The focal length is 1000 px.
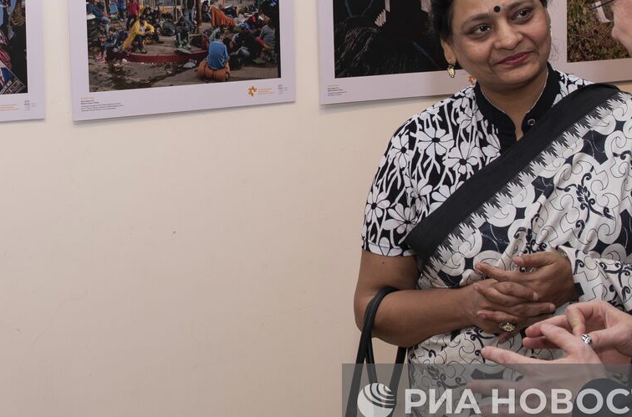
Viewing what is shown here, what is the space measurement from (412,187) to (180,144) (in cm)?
143

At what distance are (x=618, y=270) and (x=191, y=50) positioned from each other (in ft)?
6.13

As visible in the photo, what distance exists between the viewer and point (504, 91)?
2317 millimetres

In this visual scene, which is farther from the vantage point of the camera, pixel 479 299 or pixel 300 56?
pixel 300 56

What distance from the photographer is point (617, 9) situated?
4.96 feet

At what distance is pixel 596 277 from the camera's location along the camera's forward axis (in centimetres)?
211

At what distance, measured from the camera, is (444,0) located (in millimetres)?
2406

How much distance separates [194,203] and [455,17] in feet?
4.94

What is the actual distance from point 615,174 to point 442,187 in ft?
1.25

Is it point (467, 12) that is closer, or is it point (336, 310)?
point (467, 12)

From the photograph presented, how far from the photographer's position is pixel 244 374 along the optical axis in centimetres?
373

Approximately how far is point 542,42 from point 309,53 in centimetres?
146

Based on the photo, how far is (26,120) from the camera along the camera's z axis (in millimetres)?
3341

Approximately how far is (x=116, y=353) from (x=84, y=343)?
0.39 feet

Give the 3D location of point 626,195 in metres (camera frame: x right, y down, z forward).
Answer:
(0.68, -0.03, 2.16)

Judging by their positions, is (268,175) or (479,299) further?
(268,175)

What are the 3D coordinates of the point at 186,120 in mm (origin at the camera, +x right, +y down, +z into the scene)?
(-458, -310, 3534)

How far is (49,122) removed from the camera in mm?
3370

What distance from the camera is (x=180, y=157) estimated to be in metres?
3.55

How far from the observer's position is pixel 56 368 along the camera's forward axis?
3490 mm

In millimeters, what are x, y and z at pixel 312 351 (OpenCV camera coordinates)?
(-13, 540, 3821)
